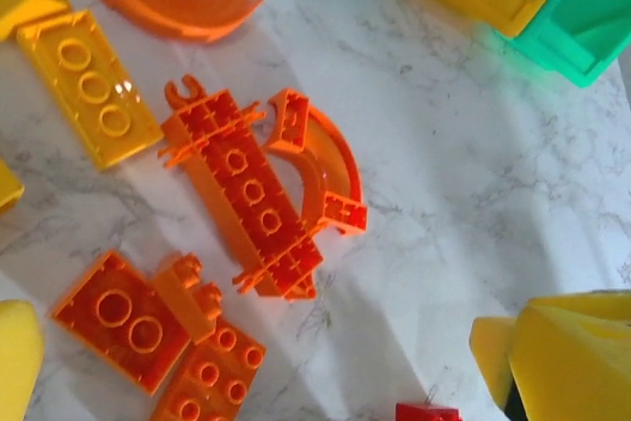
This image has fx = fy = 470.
**Distance of the orange curved lego at x=172, y=1 from the lens? Roughly is fine.**
The depth is 9 inches.

**Distance of the small yellow block at x=66, y=47 from the lens? Roughly is fine.**
The depth is 8 inches.

**How much distance lies between the orange curved lego at x=172, y=1 and the small yellow block at x=66, y=47, point to point? Roughly is fine.**
About 2 inches apart.

